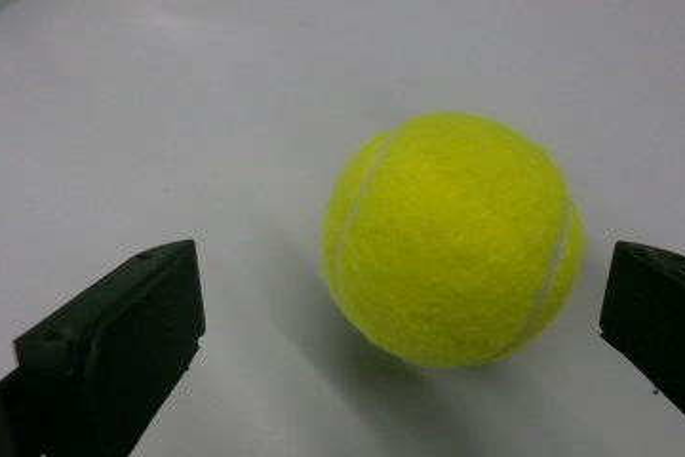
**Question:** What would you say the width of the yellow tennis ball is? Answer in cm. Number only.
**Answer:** 6.0

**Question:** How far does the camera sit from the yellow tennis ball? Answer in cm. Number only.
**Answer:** 8.3

